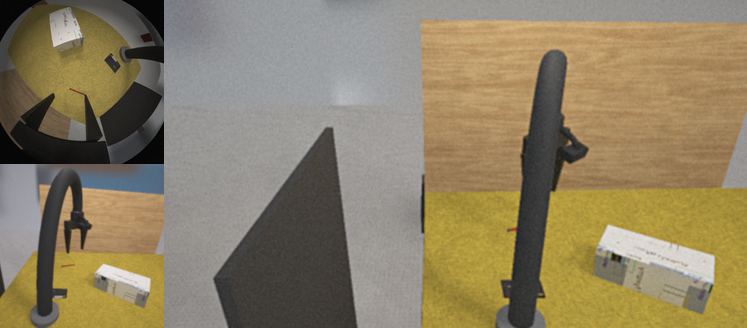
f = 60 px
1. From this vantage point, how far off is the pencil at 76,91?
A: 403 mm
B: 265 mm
B
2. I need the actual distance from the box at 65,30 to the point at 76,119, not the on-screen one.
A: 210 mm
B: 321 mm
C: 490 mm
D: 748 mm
C
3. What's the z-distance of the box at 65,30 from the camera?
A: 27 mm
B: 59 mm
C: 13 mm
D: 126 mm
D
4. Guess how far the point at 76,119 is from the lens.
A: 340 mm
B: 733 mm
A
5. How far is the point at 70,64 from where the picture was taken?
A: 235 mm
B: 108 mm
A
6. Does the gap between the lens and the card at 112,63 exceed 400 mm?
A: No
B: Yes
A
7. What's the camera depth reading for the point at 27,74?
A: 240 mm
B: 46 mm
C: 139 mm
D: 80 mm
A
